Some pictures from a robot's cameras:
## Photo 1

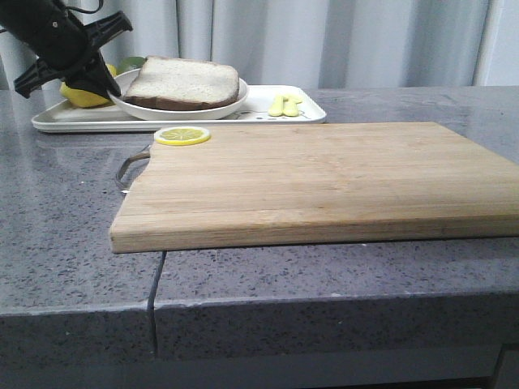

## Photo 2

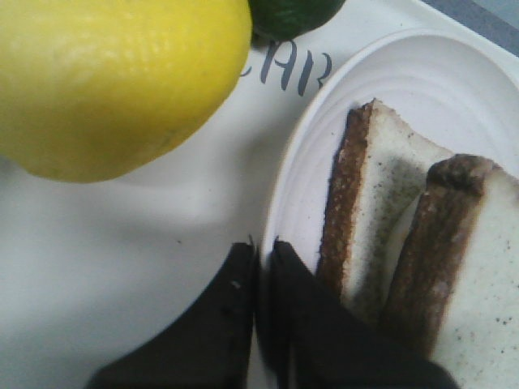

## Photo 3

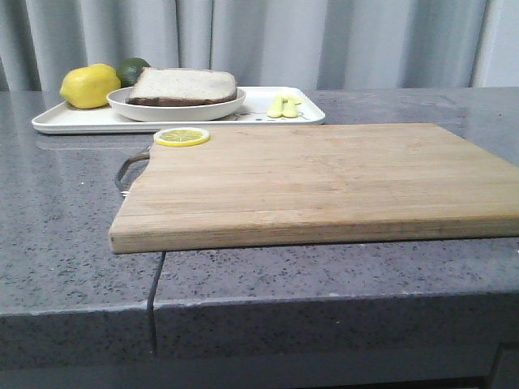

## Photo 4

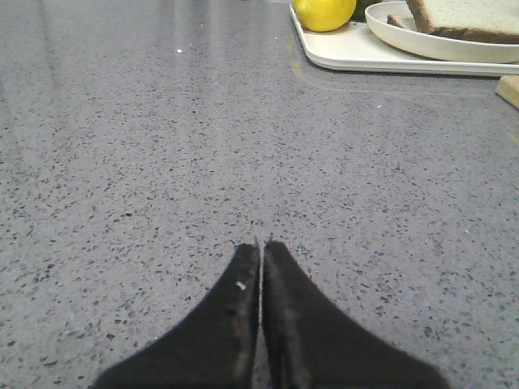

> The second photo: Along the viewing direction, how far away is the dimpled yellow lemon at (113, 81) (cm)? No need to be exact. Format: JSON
{"result_cm": 10}
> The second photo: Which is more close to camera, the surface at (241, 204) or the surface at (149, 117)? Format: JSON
{"result": "surface at (149, 117)"}
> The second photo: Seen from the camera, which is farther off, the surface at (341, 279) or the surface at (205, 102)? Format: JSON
{"result": "surface at (341, 279)"}
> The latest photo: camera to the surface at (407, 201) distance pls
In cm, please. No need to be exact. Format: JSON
{"result_cm": 22}
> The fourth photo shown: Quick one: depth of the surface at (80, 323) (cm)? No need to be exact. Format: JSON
{"result_cm": 15}
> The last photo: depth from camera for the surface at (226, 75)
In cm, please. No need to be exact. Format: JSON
{"result_cm": 37}
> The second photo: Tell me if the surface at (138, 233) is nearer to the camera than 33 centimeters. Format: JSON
{"result": true}
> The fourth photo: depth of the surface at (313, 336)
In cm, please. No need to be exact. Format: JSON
{"result_cm": 7}
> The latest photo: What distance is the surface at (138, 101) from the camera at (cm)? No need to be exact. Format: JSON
{"result_cm": 31}
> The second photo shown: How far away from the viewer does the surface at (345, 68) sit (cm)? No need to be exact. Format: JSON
{"result_cm": 13}
